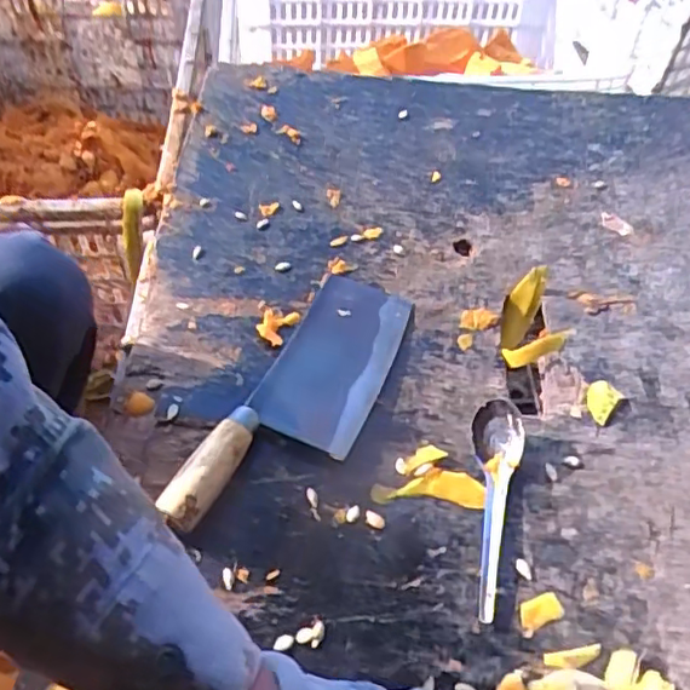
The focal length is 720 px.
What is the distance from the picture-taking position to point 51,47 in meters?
1.183

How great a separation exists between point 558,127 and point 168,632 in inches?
28.97

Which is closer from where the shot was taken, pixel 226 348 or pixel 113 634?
pixel 113 634

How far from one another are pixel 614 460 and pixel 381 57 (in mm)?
820

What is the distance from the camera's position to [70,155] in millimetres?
1077

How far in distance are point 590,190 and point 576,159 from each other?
5.8 centimetres

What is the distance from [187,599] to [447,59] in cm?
102.2

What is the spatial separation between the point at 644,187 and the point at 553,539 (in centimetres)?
43.0

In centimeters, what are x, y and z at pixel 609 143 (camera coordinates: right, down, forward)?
(30.3, -23.1, 82.0)

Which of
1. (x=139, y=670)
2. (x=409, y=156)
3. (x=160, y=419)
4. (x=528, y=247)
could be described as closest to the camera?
(x=139, y=670)

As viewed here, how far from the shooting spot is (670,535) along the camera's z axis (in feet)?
1.670

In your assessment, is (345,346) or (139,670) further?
(345,346)

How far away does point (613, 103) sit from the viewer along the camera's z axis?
0.846m

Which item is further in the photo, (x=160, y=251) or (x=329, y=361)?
(x=160, y=251)

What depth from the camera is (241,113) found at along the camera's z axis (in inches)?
32.15

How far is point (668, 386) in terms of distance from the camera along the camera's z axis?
597 millimetres

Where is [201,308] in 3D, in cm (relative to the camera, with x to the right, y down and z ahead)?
(-12.6, -3.2, 62.8)

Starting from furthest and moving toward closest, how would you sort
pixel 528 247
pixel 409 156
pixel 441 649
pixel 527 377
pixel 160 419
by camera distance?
pixel 409 156 → pixel 528 247 → pixel 527 377 → pixel 160 419 → pixel 441 649

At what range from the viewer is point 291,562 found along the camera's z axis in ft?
1.595

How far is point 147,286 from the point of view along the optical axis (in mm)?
649

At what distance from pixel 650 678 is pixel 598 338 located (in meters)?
0.285

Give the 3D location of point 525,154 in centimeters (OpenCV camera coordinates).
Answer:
(20.5, -21.6, 80.9)

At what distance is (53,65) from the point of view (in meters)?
1.197
